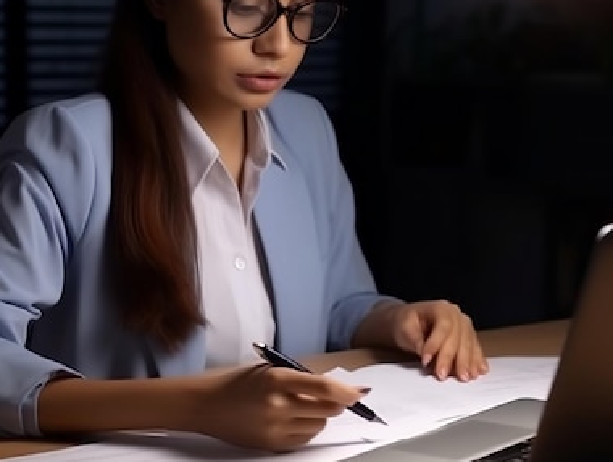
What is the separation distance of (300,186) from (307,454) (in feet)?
2.12

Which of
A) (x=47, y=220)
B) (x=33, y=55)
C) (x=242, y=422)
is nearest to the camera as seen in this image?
(x=242, y=422)

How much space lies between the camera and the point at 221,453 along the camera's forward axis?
1.09 m

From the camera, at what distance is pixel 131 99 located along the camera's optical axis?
1.52 meters

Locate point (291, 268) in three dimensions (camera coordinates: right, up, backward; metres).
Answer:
(-0.02, -0.05, -1.62)

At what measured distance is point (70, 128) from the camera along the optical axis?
146cm

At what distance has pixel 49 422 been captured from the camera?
114 centimetres

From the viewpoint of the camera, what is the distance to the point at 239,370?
111 cm

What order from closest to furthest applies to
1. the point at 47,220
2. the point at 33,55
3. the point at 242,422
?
1. the point at 242,422
2. the point at 47,220
3. the point at 33,55

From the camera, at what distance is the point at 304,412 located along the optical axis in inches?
41.8

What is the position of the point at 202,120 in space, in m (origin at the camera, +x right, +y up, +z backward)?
(-0.12, 0.13, -1.59)

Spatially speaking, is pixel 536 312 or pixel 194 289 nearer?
pixel 194 289

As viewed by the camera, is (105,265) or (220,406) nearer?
(220,406)

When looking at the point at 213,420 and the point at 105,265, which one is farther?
the point at 105,265

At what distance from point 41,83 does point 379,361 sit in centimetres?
208

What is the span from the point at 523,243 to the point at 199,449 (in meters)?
2.40

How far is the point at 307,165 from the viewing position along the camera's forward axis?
5.70 feet

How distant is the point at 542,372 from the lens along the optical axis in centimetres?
140

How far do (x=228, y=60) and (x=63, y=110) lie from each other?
0.65ft

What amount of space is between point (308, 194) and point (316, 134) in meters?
0.11

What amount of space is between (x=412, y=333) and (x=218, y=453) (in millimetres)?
429

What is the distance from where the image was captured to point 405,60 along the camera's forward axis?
3711 millimetres

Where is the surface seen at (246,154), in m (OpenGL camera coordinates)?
(-0.07, 0.09, -1.63)
